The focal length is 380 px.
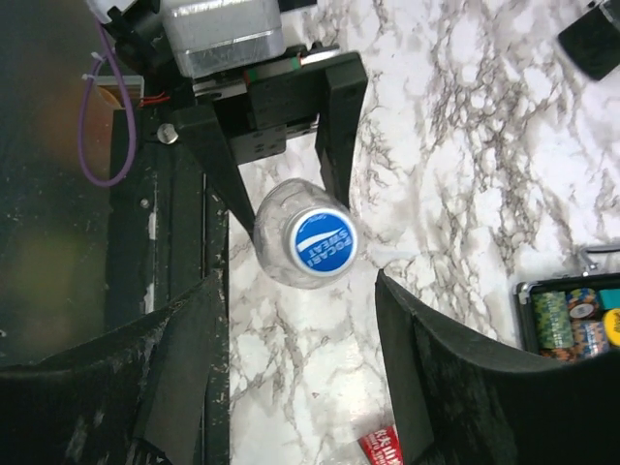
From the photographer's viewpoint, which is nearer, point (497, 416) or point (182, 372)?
point (497, 416)

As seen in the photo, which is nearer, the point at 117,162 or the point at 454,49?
the point at 117,162

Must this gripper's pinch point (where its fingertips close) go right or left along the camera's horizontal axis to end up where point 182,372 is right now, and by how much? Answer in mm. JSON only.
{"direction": "left", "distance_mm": 30}

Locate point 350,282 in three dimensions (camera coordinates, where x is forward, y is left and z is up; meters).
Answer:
(0.506, -0.050, -0.063)

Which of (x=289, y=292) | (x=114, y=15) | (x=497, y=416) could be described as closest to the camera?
(x=497, y=416)

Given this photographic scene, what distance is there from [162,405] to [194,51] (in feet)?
0.379

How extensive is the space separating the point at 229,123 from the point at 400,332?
0.169 m

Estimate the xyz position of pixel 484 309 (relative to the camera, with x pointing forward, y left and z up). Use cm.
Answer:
(50.7, -23.1, -10.0)

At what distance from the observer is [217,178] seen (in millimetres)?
218

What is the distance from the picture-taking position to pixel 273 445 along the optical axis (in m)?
0.472

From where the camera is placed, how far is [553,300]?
46.5cm

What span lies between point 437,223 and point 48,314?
525 millimetres

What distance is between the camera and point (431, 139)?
0.540 m

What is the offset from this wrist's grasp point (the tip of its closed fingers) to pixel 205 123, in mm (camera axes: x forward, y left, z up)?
(36, 46, 74)

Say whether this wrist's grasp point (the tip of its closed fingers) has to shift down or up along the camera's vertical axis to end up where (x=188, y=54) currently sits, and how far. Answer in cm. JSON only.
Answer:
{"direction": "up", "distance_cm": 8.4}

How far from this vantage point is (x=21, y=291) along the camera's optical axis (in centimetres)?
48.6

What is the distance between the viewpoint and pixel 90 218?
503mm

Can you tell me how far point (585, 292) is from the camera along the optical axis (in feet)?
1.562

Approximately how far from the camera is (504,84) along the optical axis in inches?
21.96

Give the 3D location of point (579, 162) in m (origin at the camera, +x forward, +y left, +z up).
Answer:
(0.544, -0.387, 0.105)

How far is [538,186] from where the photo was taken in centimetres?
53.6

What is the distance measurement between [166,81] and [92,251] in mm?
245

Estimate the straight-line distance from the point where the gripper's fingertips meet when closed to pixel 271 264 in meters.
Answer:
0.064

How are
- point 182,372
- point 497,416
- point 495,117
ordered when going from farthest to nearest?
point 495,117 > point 182,372 > point 497,416

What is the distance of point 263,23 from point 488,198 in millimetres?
476

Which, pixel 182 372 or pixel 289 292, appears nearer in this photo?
pixel 182 372

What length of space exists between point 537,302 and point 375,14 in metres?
0.468
